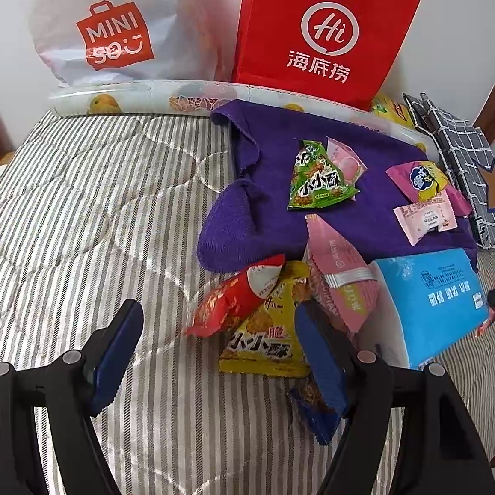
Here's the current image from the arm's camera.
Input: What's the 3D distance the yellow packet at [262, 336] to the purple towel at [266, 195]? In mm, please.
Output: 144 millimeters
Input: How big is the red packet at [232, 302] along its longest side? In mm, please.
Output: 75 millimeters
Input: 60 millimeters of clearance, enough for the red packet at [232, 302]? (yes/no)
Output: Yes
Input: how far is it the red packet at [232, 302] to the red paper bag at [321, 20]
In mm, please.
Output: 358 millimeters
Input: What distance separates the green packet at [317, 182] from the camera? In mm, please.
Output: 227 millimeters
